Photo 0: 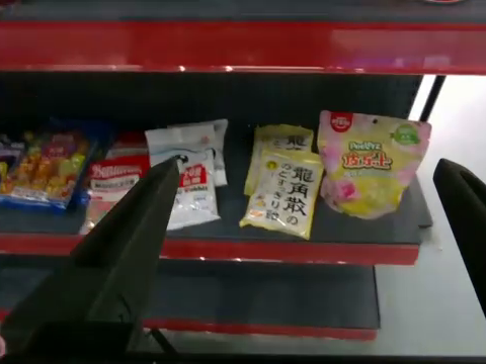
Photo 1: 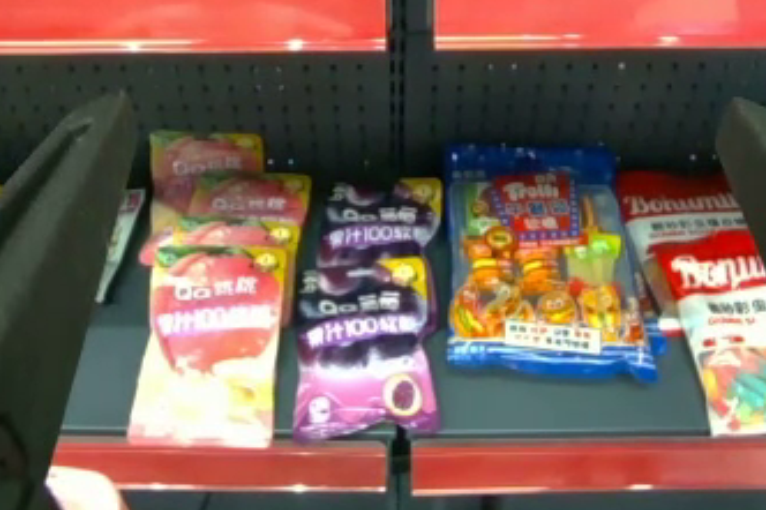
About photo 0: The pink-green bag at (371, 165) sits 56.1 centimeters from the camera.
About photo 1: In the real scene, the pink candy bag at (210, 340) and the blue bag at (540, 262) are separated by 28.2 centimeters, point to point.
